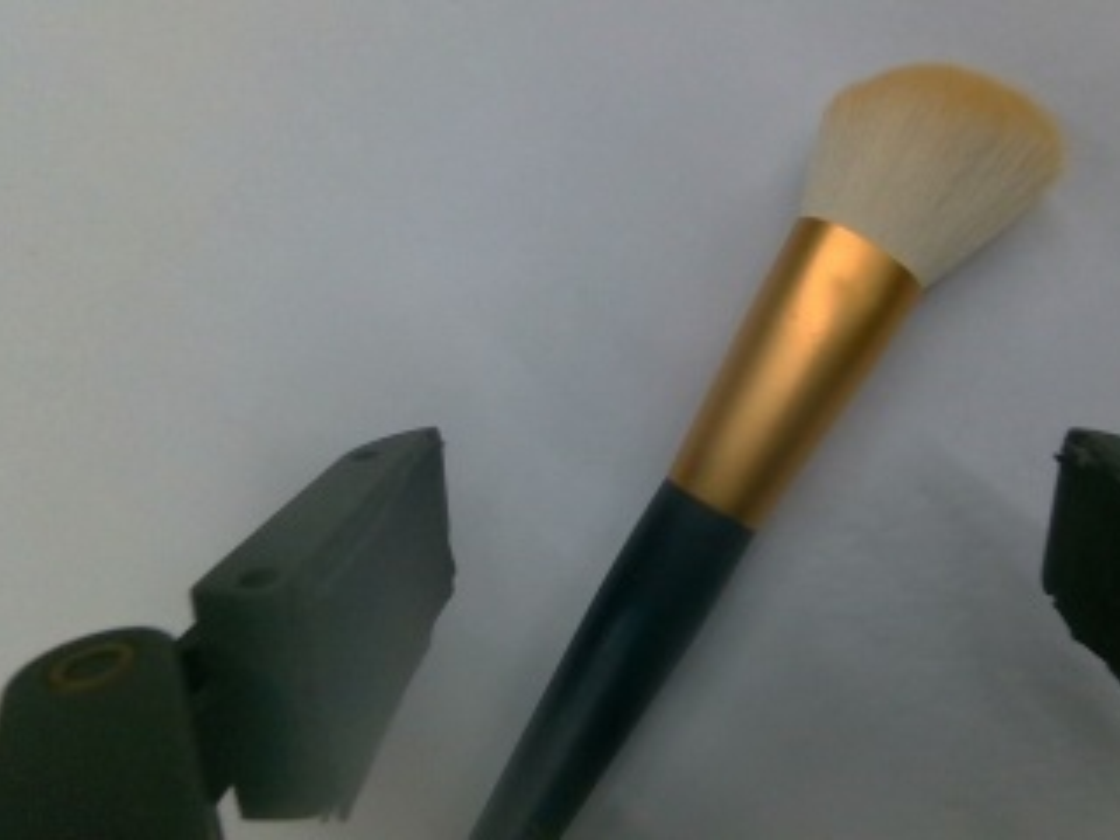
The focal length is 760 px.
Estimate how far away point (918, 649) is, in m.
0.12
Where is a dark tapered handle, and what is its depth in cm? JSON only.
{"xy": [687, 544], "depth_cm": 11.6}
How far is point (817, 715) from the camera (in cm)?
12.5
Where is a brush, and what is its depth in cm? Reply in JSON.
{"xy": [932, 166], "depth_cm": 11.0}
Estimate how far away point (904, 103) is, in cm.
10.9
